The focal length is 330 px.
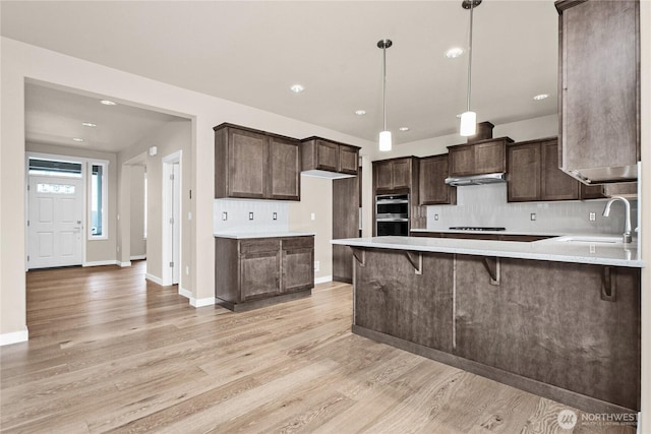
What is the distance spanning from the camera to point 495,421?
1.80 metres

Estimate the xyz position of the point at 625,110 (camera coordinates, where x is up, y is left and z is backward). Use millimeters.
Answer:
(564, -1583, -1728)

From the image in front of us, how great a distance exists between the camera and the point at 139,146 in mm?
6555

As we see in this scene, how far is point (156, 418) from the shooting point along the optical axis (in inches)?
71.6

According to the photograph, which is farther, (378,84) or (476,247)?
(378,84)

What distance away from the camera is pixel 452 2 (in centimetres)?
235

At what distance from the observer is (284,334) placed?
3127 millimetres

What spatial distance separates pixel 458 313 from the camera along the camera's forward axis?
243 cm

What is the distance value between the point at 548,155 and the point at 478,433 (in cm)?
425

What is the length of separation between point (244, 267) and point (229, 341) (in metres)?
1.06

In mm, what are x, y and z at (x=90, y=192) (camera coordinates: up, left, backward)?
(568, 5475, -7602)

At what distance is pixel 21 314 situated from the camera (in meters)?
2.94

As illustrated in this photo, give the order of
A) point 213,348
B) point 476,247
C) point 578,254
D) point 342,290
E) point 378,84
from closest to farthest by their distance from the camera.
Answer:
point 578,254, point 476,247, point 213,348, point 378,84, point 342,290

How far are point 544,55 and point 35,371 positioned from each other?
5.00 metres

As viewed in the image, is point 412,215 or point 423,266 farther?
point 412,215

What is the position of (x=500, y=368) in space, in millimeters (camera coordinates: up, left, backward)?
(-1029, -1192, -2221)

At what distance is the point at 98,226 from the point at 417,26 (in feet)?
27.0

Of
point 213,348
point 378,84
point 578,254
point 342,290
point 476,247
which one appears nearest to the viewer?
point 578,254

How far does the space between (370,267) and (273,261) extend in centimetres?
158

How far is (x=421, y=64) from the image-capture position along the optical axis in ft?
10.8

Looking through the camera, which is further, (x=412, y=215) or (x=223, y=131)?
(x=412, y=215)

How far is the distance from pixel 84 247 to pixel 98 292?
10.9ft

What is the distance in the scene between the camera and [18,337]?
2.91 m
